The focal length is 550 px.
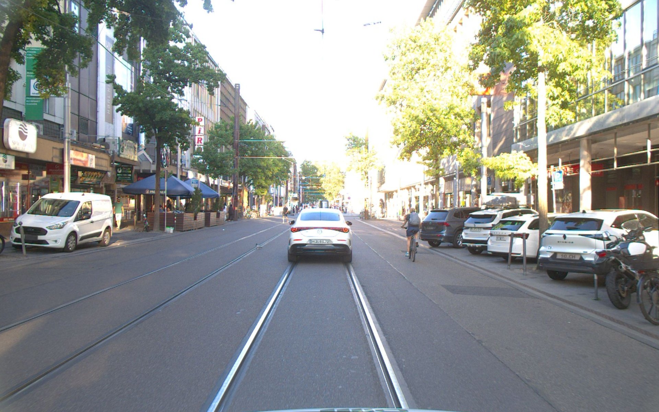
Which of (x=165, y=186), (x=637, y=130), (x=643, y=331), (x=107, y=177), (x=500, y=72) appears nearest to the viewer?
(x=643, y=331)

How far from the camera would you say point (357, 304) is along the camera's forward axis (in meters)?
8.80

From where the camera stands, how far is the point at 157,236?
90.8 ft

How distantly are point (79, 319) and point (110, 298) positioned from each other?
1744 millimetres

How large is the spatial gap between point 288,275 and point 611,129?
12.4m

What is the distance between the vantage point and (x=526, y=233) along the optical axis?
1415cm

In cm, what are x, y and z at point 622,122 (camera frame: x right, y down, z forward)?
(912, -243, 1759)

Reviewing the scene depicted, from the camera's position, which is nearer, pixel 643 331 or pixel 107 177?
pixel 643 331

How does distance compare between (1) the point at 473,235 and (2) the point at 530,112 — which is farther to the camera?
(2) the point at 530,112

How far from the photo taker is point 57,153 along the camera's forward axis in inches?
884

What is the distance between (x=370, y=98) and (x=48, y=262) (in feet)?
68.0

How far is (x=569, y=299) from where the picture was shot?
1040cm

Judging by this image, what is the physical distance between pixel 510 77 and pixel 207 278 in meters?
9.93

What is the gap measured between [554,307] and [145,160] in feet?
107

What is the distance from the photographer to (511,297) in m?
10.4

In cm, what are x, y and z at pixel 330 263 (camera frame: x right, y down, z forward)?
(-12, 159, 1521)

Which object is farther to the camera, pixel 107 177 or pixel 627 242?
pixel 107 177

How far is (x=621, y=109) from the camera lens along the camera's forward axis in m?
17.6

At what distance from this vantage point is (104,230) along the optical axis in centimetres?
2011

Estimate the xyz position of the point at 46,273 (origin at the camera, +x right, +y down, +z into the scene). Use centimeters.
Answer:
(-662, 154, 1272)

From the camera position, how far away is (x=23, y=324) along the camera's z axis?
7177mm

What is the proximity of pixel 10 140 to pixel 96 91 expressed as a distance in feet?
46.7

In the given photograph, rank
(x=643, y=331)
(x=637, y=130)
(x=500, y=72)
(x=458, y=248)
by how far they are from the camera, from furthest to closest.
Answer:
(x=458, y=248), (x=637, y=130), (x=500, y=72), (x=643, y=331)
